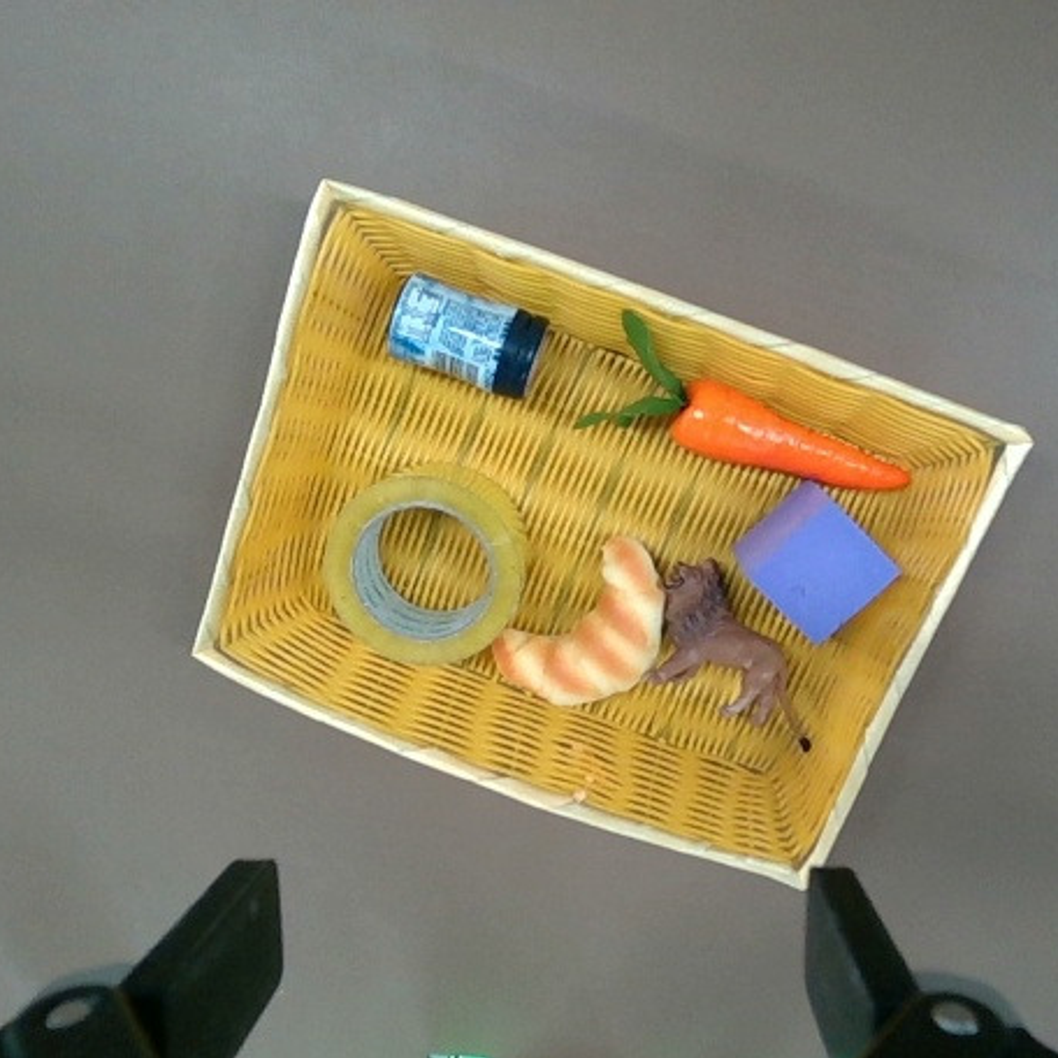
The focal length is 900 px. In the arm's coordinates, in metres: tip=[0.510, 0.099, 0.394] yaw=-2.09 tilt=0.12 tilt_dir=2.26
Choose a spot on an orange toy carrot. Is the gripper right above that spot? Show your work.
Orange toy carrot: pixel (722, 423)
Spot straight below the gripper: (613, 515)
Error right in the image ≈ 0.062 m
Error up in the image ≈ 0.059 m
Image right, in the arm's axes = (cos(yaw), sin(yaw)) = (cos(-2.09), sin(-2.09)) = (-0.496, -0.868)
Image up, in the arm's axes = (-sin(yaw), cos(yaw)) = (0.868, -0.496)
Move = error right × image right + error up × image up = 0.062 × (-0.496, -0.868) + 0.059 × (0.868, -0.496) = (0.020, -0.083) m
Goal = tip + move = (0.510, 0.099) + (0.020, -0.083) = (0.530, 0.016) m
Length of the move = √(0.020² + (-0.083)²) = 0.085 m
Lined up (within 0.02 m)? 0.085 ≥ 0.02, so no
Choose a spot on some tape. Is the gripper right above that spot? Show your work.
Tape: pixel (407, 632)
Spot straight below the gripper: (613, 515)
Error right in the image ≈ -0.118 m
Error up in the image ≈ -0.059 m
Image right, in the arm's axes = (cos(yaw), sin(yaw)) = (cos(-2.09), sin(-2.09)) = (-0.496, -0.868)
Image up, in the arm's axes = (-sin(yaw), cos(yaw)) = (0.868, -0.496)
Move = error right × image right + error up × image up = -0.118 × (-0.496, -0.868) + (-0.059) × (0.868, -0.496) = (0.007, 0.132) m
Goal = tip + move = (0.510, 0.099) + (0.007, 0.132) = (0.517, 0.231) m
Length of the move = √(0.007² + 0.132²) = 0.132 m
Lined up (within 0.02 m)? 0.132 ≥ 0.02, so no
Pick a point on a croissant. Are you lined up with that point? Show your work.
Croissant: pixel (592, 662)
Spot straight below the gripper: (613, 515)
Error right in the image ≈ -0.012 m
Error up in the image ≈ -0.082 m
Image right, in the arm's axes = (cos(yaw), sin(yaw)) = (cos(-2.09), sin(-2.09)) = (-0.496, -0.868)
Image up, in the arm's axes = (-sin(yaw), cos(yaw)) = (0.868, -0.496)
Move = error right × image right + error up × image up = -0.012 × (-0.496, -0.868) + (-0.082) × (0.868, -0.496) = (-0.065, 0.051) m
Goal = tip + move = (0.510, 0.099) + (-0.065, 0.051) = (0.445, 0.150) m
Length of the move = √((-0.065)² + 0.051²) = 0.083 m
Lined up (within 0.02 m)? 0.083 ≥ 0.02, so no
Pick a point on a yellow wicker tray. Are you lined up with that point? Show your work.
Yellow wicker tray: pixel (648, 764)
Spot straight below the gripper: (613, 515)
Error right in the image ≈ 0.021 m
Error up in the image ≈ -0.153 m
Image right, in the arm's axes = (cos(yaw), sin(yaw)) = (cos(-2.09), sin(-2.09)) = (-0.496, -0.868)
Image up, in the arm's axes = (-sin(yaw), cos(yaw)) = (0.868, -0.496)
Move = error right × image right + error up × image up = 0.021 × (-0.496, -0.868) + (-0.153) × (0.868, -0.496) = (-0.143, 0.058) m
Goal = tip + move = (0.510, 0.099) + (-0.143, 0.058) = (0.367, 0.157) m
Length of the move = √((-0.143)² + 0.058²) = 0.154 m
Lined up (within 0.02 m)? 0.154 ≥ 0.02, so no
